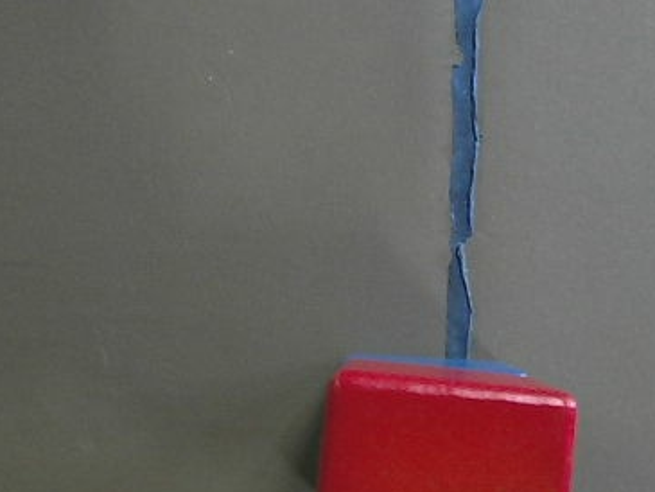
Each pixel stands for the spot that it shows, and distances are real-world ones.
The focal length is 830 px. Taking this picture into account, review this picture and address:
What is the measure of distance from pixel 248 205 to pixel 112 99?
5.4cm

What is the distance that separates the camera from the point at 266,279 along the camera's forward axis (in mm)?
266

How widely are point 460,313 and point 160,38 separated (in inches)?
5.04

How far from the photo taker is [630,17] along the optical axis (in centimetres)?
26.6

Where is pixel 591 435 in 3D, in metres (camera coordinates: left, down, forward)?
(-0.084, 0.060, 0.257)

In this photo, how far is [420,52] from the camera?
0.882 feet

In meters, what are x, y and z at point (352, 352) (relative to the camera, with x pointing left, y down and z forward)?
(-0.008, 0.034, 0.263)

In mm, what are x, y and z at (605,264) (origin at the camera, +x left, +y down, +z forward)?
(-89, 6, 261)

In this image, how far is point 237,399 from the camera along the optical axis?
26.4cm

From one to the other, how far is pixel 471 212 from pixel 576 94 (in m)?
0.052

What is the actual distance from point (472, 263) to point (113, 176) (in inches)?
4.55

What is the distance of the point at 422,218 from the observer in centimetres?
26.5

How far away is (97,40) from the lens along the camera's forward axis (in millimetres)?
275

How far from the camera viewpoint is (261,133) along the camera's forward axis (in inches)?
10.62

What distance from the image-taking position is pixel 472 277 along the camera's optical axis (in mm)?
263

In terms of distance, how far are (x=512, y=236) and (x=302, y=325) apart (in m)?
0.073

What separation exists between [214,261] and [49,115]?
68 millimetres

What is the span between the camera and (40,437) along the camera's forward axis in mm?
267
